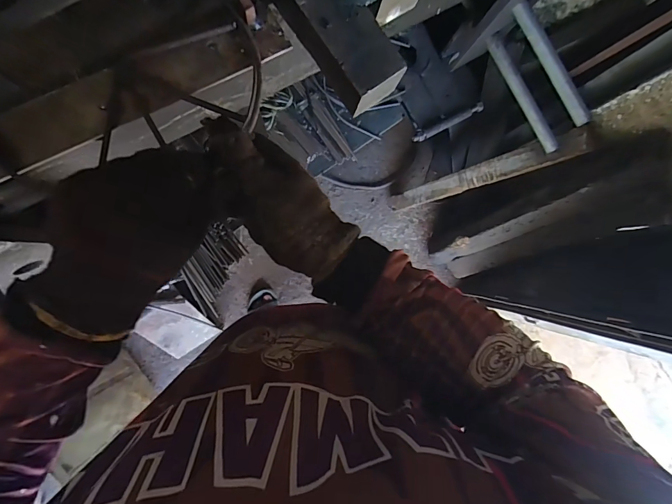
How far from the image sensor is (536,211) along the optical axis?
0.918 metres

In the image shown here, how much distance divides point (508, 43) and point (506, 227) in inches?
18.70

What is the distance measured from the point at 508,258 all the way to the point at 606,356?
0.751 meters

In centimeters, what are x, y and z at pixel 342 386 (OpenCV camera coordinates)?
(0.5, 10.1, 28.5)

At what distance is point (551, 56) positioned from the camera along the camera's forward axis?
2.062 feet

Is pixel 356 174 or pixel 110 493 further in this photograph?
pixel 356 174

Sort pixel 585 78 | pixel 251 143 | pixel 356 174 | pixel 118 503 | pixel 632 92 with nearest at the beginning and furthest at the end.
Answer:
pixel 118 503 → pixel 251 143 → pixel 632 92 → pixel 585 78 → pixel 356 174

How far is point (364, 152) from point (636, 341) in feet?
3.017

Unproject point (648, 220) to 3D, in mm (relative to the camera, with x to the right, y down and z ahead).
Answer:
(701, -72, 829)

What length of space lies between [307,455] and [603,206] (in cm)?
94.0

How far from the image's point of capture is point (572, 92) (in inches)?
24.66

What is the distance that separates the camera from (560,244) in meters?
0.990

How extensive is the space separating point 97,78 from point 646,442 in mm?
2166

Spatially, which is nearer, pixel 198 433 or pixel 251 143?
pixel 198 433

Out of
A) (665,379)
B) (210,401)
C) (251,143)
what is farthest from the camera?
(665,379)

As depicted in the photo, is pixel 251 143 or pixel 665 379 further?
pixel 665 379

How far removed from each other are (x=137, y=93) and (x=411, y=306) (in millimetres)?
295

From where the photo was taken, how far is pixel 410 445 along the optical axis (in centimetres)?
21.3

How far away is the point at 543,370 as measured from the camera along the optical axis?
28.7 cm

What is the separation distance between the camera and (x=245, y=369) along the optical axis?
28.6 cm

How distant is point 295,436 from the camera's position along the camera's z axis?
0.234m

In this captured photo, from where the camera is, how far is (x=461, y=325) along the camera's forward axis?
0.307 metres

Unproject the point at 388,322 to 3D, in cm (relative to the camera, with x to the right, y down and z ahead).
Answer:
(4.6, 6.0, 32.3)
